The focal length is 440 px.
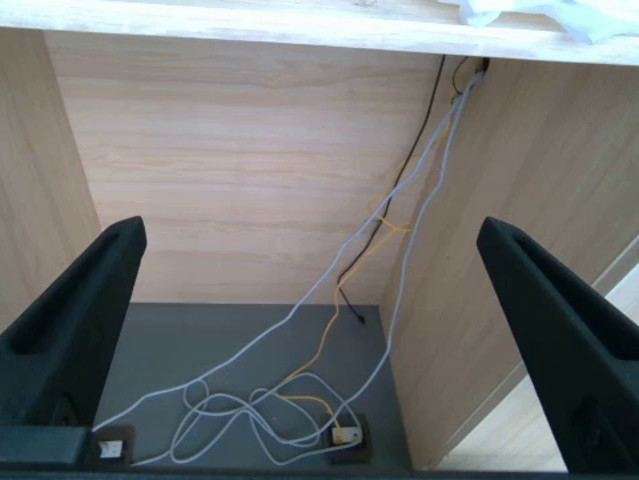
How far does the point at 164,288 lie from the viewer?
1207 millimetres

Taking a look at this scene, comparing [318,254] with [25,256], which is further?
[318,254]

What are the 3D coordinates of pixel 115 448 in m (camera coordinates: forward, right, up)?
(0.988, -0.461, -0.469)

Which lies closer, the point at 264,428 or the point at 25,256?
the point at 25,256

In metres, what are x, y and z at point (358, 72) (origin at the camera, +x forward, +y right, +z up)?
(0.845, 0.069, 0.301)

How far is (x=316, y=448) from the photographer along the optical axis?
1048 mm

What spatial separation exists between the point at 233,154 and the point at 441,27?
0.69m

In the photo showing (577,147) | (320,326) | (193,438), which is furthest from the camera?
(320,326)

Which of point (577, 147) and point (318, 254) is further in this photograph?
point (318, 254)

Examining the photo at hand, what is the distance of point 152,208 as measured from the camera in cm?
101.3

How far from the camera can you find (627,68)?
537 millimetres

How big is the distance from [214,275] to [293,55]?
0.61m

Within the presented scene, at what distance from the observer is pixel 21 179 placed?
2.247 feet

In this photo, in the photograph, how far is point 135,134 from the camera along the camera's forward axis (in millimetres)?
880

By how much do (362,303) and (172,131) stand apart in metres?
0.72

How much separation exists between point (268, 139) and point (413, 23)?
645 mm

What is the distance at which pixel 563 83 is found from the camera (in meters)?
0.63

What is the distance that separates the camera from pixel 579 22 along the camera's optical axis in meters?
0.29

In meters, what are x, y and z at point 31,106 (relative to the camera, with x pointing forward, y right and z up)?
(0.711, -0.467, 0.216)

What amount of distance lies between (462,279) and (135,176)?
692 mm

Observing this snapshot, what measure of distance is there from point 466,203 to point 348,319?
540 mm

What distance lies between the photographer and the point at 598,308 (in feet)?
0.33

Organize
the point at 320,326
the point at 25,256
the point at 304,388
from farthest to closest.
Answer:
the point at 320,326
the point at 304,388
the point at 25,256
